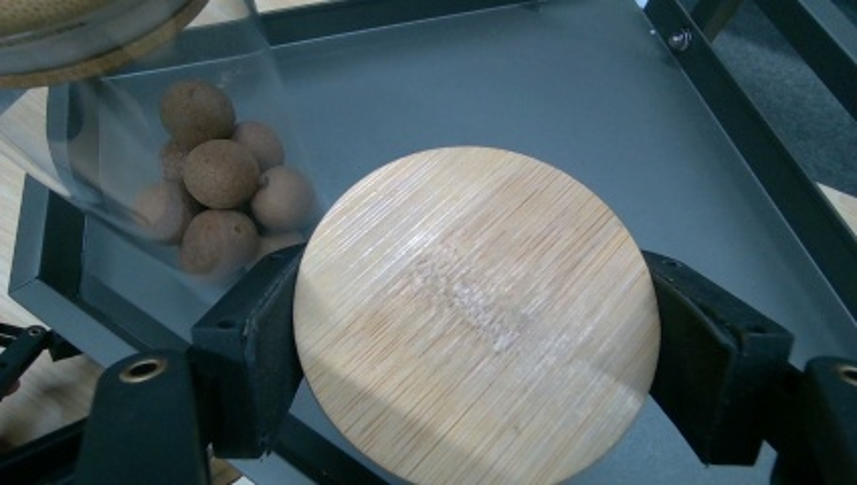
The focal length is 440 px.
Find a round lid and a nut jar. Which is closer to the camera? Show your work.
Round lid: at (475, 320), depth ≈ 6.9 cm
Nut jar: at (203, 182), depth ≈ 10.2 cm
Comparison: 6.9 < 10.2
Answer: round lid
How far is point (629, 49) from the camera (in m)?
0.23
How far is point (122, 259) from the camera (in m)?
0.17
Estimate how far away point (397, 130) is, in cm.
20.7
